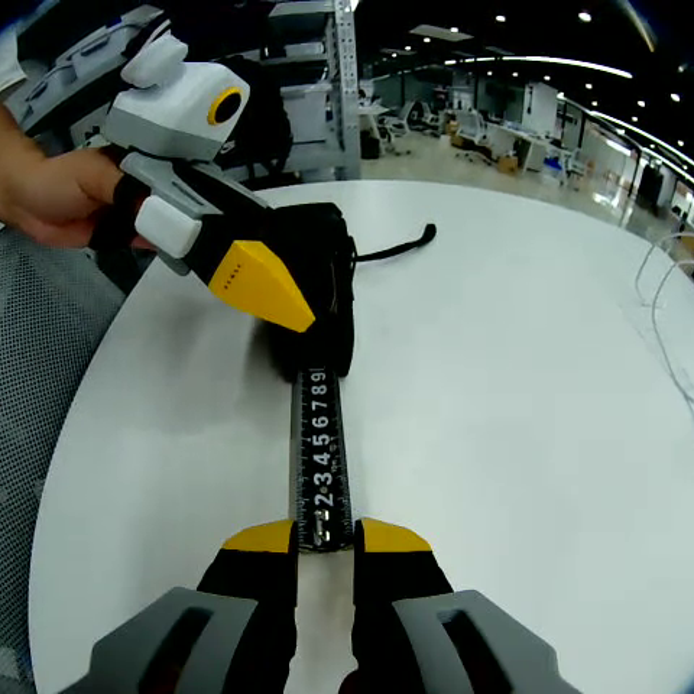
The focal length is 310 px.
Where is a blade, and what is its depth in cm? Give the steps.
Location: (320, 463)
Edge pixels: (298, 460), (344, 457)
Size in pixels = √((344 − 298)² + (460 − 457)²) = 46 px
Real size ≈ 2.0 cm
Distance from the camera = focal length × real size / size in pixels = 310 × 2.0 / 46 = 13.5 cm
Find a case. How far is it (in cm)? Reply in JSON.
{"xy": [320, 275], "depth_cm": 15.6}
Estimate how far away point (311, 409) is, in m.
0.144
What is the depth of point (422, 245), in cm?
27.8
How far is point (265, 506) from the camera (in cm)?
13.9
